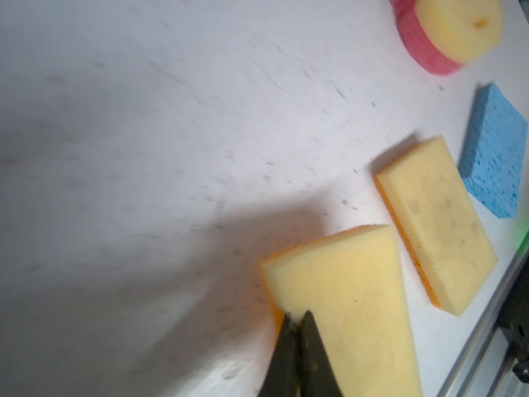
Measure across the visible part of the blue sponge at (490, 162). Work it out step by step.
True size: about 12.4 cm
Edge pixels: (485, 206), (500, 92)
Size in the image = sqrt((500 - 485)^2 + (206 - 92)^2) = 115 px
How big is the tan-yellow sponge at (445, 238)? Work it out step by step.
True size: about 11.9 cm
Edge pixels: (405, 153), (474, 298)
Size in the image = sqrt((474 - 405)^2 + (298 - 153)^2) = 161 px
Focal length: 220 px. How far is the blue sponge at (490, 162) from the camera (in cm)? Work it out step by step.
Depth = focal length * true size / size in the image = 220 * 12.4 / 115 = 23.7 cm
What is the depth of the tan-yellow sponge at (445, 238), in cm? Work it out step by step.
Depth = focal length * true size / size in the image = 220 * 11.9 / 161 = 16.3 cm
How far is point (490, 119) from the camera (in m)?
0.232
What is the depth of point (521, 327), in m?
0.212
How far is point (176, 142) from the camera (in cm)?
12.7
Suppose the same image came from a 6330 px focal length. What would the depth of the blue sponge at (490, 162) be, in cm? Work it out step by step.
Depth = focal length * true size / size in the image = 6330 * 12.4 / 115 = 682.5 cm
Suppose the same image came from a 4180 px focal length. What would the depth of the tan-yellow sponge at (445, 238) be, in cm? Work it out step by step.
Depth = focal length * true size / size in the image = 4180 * 11.9 / 161 = 309.0 cm
